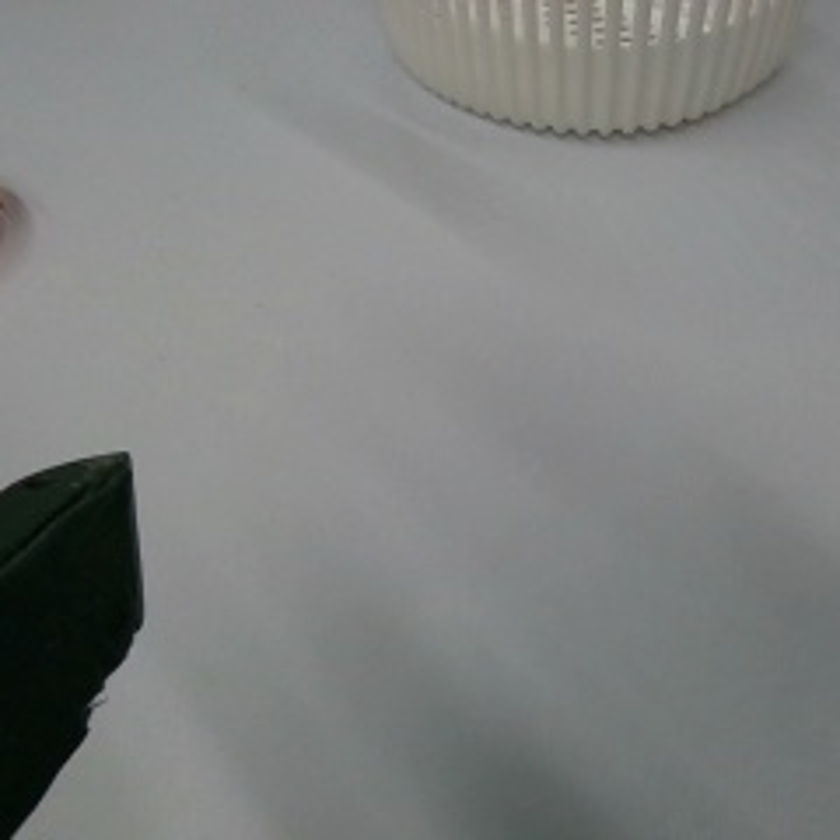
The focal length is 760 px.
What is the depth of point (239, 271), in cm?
22.9
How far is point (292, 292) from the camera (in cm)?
22.1
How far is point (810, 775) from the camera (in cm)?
13.1
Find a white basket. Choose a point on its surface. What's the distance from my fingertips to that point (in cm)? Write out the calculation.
Where the fingertips would meet: pixel (492, 463), depth: about 11.2 cm
White basket: pixel (565, 64), depth: about 22.5 cm
Forward = object depth - fingertip depth = 22.5 - 11.2 = 11.3 cm
Right of the fingertips: about 3.0 cm
Down from the fingertips: about -11.2 cm
Straight-line distance = sqrt(forward^2 + right^2 + down^2) = sqrt(11.3^2 + 3.0^2 + (-11.2)^2) = 16.2 cm
